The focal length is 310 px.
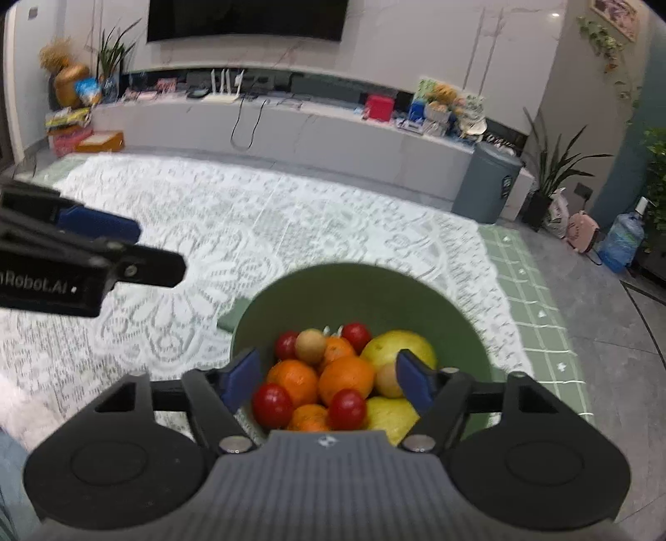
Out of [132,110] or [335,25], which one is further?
[132,110]

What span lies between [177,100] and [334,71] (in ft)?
2.929

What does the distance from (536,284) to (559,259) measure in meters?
1.342

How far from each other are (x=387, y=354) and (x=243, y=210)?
32.7 cm

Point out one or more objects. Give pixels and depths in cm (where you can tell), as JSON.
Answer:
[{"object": "low TV cabinet", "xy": [291, 129], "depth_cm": 144.7}, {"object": "grey bin", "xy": [485, 183], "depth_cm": 125.8}, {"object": "green checked cloth", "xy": [537, 316], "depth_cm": 38.9}, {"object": "white lace tablecloth", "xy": [257, 232]}, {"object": "green bowl", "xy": [354, 286], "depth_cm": 28.5}]

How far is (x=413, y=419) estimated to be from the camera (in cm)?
19.5

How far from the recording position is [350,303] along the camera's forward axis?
29.3 cm

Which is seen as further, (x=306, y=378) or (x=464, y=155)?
(x=464, y=155)

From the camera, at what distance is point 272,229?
0.437 metres

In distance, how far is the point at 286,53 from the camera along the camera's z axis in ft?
4.512

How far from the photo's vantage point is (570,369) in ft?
1.045

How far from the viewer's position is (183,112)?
4.643 feet

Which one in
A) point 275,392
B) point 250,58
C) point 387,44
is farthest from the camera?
point 250,58

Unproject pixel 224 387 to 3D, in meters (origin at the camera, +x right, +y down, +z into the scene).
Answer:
(-0.034, 0.035, 0.095)

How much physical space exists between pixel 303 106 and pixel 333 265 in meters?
1.496

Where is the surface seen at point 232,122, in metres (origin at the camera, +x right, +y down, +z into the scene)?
(-0.508, -0.834, 1.442)

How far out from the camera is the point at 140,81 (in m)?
1.554

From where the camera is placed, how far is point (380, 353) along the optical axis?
0.802ft
